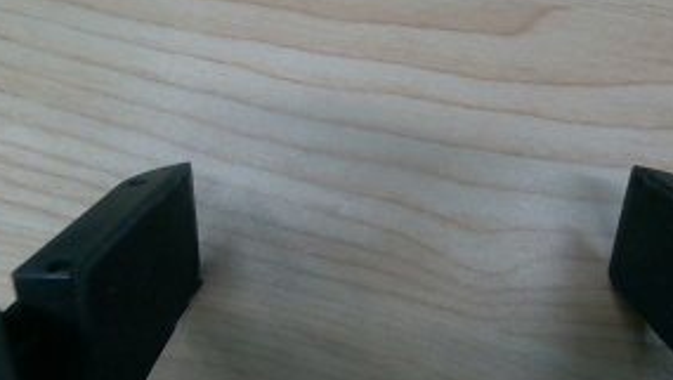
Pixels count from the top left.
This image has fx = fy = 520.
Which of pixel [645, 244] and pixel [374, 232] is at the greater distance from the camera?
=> pixel [374, 232]
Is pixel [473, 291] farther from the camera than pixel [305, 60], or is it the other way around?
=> pixel [305, 60]
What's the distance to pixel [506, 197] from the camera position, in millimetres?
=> 107 mm
